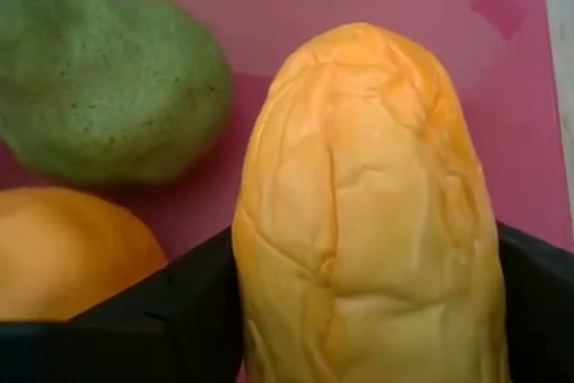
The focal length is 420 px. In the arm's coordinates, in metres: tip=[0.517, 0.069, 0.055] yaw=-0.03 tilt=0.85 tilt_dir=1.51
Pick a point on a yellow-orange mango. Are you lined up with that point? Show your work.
Yellow-orange mango: at (363, 215)
Where the gripper would land if lowered vertically: (360, 227)
Error right in the image ~ -0.004 m
Error up in the image ~ -0.011 m (measured in the arm's xy plane; from this camera angle, the point appears above the landing spot)
Image right, in the arm's axes = (cos(yaw), sin(yaw)) = (cos(-0.03), sin(-0.03)) = (1.000, -0.030)
Image up, in the arm's axes = (-sin(yaw), cos(yaw)) = (0.030, 1.000)
Move = error right * image right + error up * image up = -0.004 * (1.000, -0.030) + (-0.011) * (0.030, 1.000) = (-0.004, -0.011) m
Target = tip + move = (0.517, 0.069) + (-0.004, -0.011) = (0.513, 0.058) m
Distance to move = sqrt((-0.004)**2 + (-0.011)**2) = 0.012 m
Lined up (within 0.02 m)? 0.012 < 0.02, so yes
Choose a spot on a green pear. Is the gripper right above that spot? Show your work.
Green pear: at (73, 73)
Where the gripper would land if lowered vertically: (360, 227)
Error right in the image ~ -0.077 m
Error up in the image ~ 0.038 m
Image right, in the arm's axes = (cos(yaw), sin(yaw)) = (cos(-0.03), sin(-0.03)) = (1.000, -0.030)
Image up, in the arm's axes = (-sin(yaw), cos(yaw)) = (0.030, 1.000)
Move = error right * image right + error up * image up = -0.077 * (1.000, -0.030) + 0.038 * (0.030, 1.000) = (-0.076, 0.040) m
Target = tip + move = (0.517, 0.069) + (-0.076, 0.040) = (0.441, 0.109) m
Distance to move = sqrt((-0.076)**2 + 0.040**2) = 0.086 m
Lined up (within 0.02 m)? 0.086 >= 0.02, so no
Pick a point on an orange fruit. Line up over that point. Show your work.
Orange fruit: at (14, 255)
Where the gripper would land if lowered vertically: (360, 227)
Error right in the image ~ -0.079 m
Error up in the image ~ -0.011 m
Image right, in the arm's axes = (cos(yaw), sin(yaw)) = (cos(-0.03), sin(-0.03)) = (1.000, -0.030)
Image up, in the arm's axes = (-sin(yaw), cos(yaw)) = (0.030, 1.000)
Move = error right * image right + error up * image up = -0.079 * (1.000, -0.030) + (-0.011) * (0.030, 1.000) = (-0.079, -0.009) m
Target = tip + move = (0.517, 0.069) + (-0.079, -0.009) = (0.438, 0.060) m
Distance to move = sqrt((-0.079)**2 + (-0.009)**2) = 0.080 m
Lined up to begin with (within 0.02 m)? 0.080 >= 0.02, so no
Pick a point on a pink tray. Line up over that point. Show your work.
Pink tray: at (512, 9)
Where the gripper would land if lowered vertically: (360, 227)
Error right in the image ~ 0.087 m
Error up in the image ~ 0.127 m
Image right, in the arm's axes = (cos(yaw), sin(yaw)) = (cos(-0.03), sin(-0.03)) = (1.000, -0.030)
Image up, in the arm's axes = (-sin(yaw), cos(yaw)) = (0.030, 1.000)
Move = error right * image right + error up * image up = 0.087 * (1.000, -0.030) + 0.127 * (0.030, 1.000) = (0.091, 0.124) m
Target = tip + move = (0.517, 0.069) + (0.091, 0.124) = (0.608, 0.193) m
Distance to move = sqrt(0.091**2 + 0.124**2) = 0.154 m
Lined up to begin with (within 0.02 m)? 0.154 >= 0.02, so no
